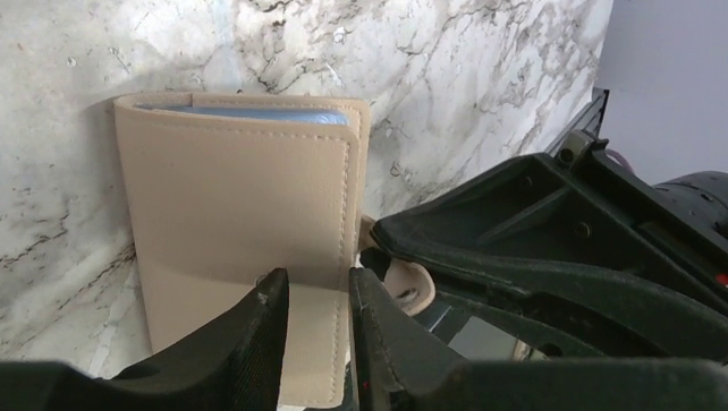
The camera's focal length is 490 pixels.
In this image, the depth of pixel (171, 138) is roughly 136 millimeters.
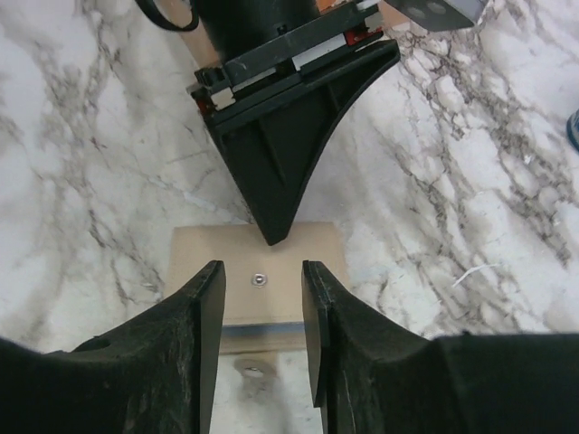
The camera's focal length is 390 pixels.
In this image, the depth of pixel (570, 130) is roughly 327 millimeters.
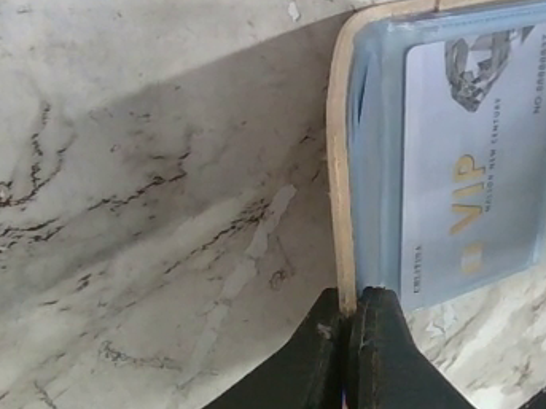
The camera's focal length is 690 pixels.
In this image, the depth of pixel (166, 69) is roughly 156 millimeters.
